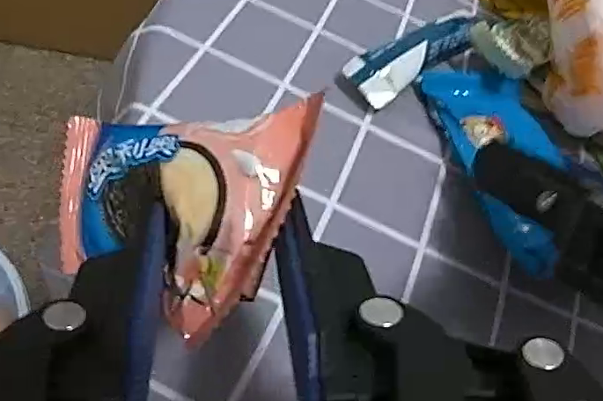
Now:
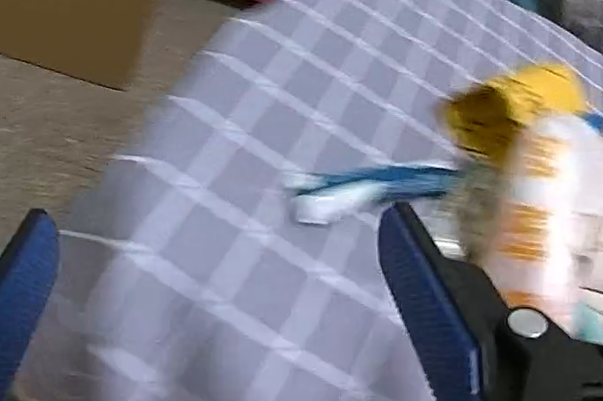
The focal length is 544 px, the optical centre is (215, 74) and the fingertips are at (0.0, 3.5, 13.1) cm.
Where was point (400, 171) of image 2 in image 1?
[439, 28]
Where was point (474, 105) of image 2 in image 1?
out of view
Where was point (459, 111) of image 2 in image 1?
out of view
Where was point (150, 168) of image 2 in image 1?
[168, 33]
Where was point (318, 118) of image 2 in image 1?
out of view
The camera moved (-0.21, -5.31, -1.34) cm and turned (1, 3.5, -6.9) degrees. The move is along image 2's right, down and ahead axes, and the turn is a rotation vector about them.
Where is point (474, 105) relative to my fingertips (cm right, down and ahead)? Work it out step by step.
Match in image 1: out of view, so can't triangulate
Depth by eye ≈ 28.8 cm
Right of the camera ≈ 14.9 cm
Down from the camera ≈ 1.8 cm
From the fingertips = (right, down, depth) - fingertips = (14.9, 1.8, 28.8) - (0.0, 3.5, 13.1) = (14.9, -1.7, 15.7) cm
If I closed now, would that point be between the fingertips? no
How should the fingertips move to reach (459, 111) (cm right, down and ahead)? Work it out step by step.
Match in image 1: out of view, so can't triangulate
Depth by eye ≈ 29.8 cm
Right of the camera ≈ 14.4 cm
Down from the camera ≈ 2.2 cm
From the fingertips = (right, down, depth) - fingertips = (14.4, 2.2, 29.8) - (0.0, 3.5, 13.1) = (14.4, -1.3, 16.7) cm
If I closed now, would that point be between the fingertips? no
